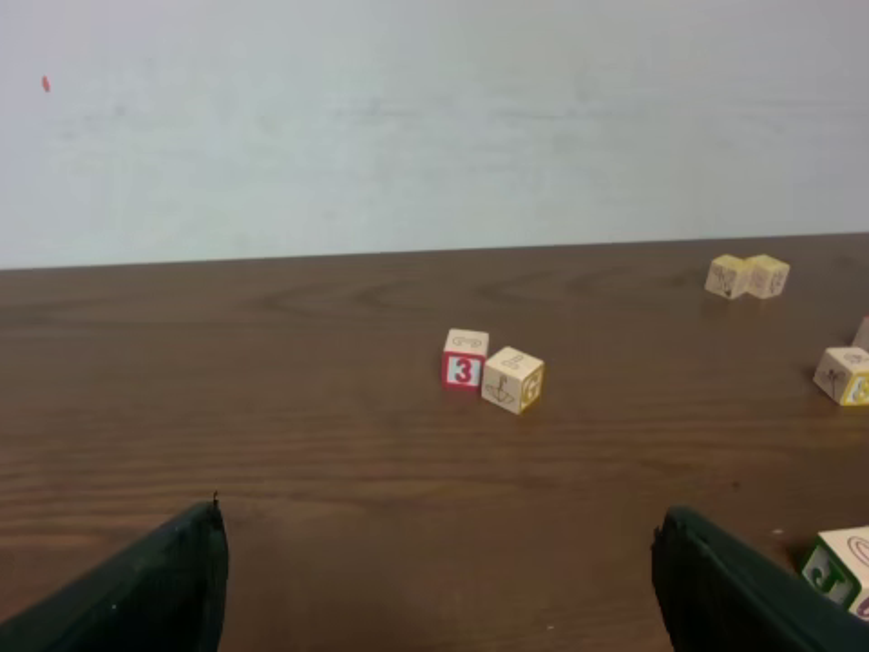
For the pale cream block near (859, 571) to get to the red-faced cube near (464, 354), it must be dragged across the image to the left.
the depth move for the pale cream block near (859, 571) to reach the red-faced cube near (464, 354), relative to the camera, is farther
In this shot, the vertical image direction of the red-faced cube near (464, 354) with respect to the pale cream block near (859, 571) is up.
